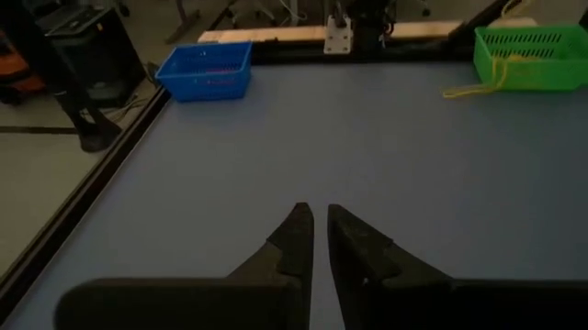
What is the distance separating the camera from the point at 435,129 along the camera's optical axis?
421 millimetres

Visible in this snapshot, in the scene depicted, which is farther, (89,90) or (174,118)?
(89,90)

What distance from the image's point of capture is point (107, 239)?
340 millimetres

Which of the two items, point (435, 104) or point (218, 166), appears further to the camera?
point (435, 104)

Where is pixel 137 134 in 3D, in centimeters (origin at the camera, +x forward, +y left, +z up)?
(46.3, 24.8, 5.3)

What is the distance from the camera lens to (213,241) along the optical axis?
32.7cm

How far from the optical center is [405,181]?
1.183 feet

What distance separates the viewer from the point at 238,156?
1.377 ft

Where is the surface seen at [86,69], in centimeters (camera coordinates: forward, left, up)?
(191.5, 136.2, 64.5)

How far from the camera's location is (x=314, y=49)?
59.6 centimetres

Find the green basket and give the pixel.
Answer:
[528, 46]

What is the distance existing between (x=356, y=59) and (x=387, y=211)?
0.349 meters

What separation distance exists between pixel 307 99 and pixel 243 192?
0.212 m

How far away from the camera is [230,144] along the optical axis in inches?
17.27

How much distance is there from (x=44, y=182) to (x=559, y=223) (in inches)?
83.18

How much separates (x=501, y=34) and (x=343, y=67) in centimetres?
27.0

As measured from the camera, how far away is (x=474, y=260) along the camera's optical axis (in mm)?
285

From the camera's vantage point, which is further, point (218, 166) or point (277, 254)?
point (218, 166)
